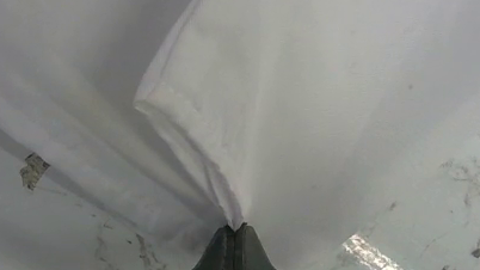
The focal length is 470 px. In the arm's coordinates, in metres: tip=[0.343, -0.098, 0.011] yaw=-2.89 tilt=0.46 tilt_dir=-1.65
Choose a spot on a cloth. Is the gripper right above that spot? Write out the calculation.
Cloth: at (321, 38)
Going straight down, the gripper lands at: (232, 231)
Error right in the image: about 0.026 m
Error up in the image: about 0.060 m
Image right, in the arm's axes = (cos(yaw), sin(yaw)) = (cos(-2.89), sin(-2.89)) = (-0.969, -0.249)
Image up, in the arm's axes = (-sin(yaw), cos(yaw)) = (0.249, -0.969)
Move = error right * image right + error up * image up = 0.026 * (-0.969, -0.249) + 0.060 * (0.249, -0.969) = (-0.010, -0.065) m
Target = tip + move = (0.343, -0.098) + (-0.010, -0.065) = (0.333, -0.163) m
Length of the move = sqrt((-0.010)^2 + (-0.065)^2) = 0.066 m
Lined up (within 0.02 m)? 0.066 >= 0.02, so no
